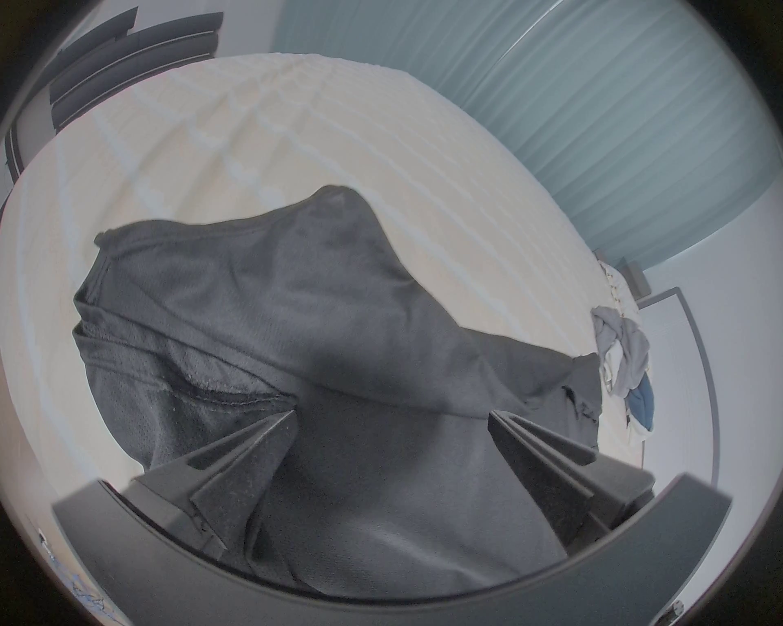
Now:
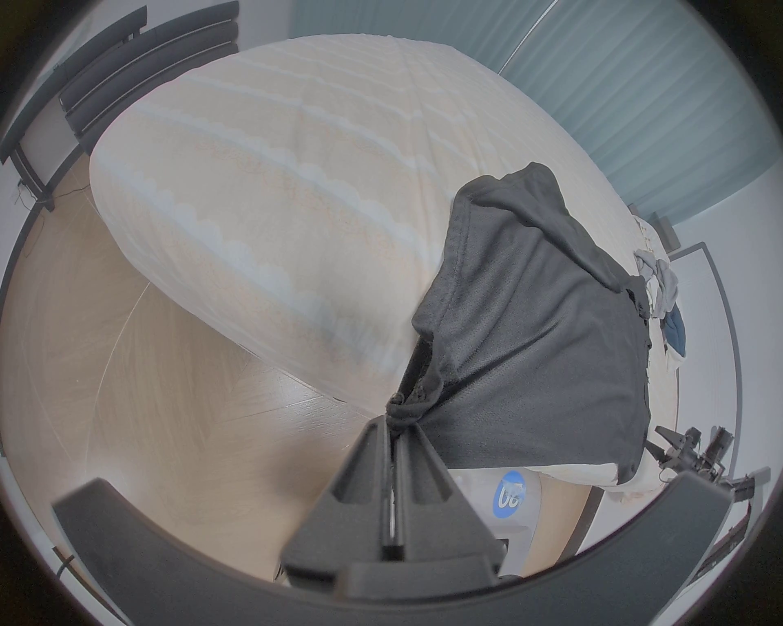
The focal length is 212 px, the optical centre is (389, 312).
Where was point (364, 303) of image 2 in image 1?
out of view
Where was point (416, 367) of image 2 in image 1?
out of view
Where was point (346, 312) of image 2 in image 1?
out of view
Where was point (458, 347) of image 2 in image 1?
out of view
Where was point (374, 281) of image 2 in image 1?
out of view
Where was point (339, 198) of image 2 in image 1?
out of view
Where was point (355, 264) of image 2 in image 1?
out of view
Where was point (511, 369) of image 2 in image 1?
out of view
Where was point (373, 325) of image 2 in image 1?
out of view
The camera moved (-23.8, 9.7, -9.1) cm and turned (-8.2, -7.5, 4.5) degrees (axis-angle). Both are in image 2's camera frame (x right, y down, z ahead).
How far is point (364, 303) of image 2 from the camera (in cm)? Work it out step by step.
Match in image 1: out of view, so can't triangulate
Estimated depth ≈ 12.1 cm
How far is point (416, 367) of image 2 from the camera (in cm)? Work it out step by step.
Match in image 1: out of view, so can't triangulate
Estimated depth ≈ 11.5 cm
